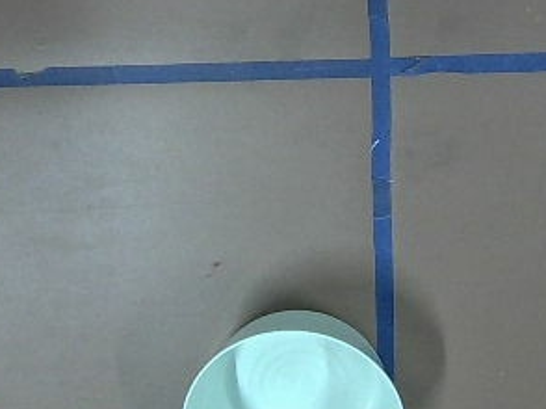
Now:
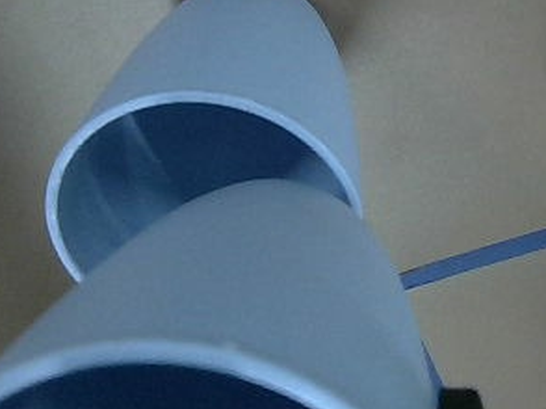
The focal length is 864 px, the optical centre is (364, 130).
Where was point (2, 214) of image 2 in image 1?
out of view
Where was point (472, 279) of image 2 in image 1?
out of view
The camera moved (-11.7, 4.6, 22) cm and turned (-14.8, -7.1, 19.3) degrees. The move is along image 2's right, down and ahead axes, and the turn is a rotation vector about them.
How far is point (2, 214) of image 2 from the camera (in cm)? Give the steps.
Match in image 1: out of view, so can't triangulate
Depth by eye ≈ 34.2 cm
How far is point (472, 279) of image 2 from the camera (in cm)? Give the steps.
Match in image 1: out of view, so can't triangulate
Depth by eye ≈ 36.0 cm
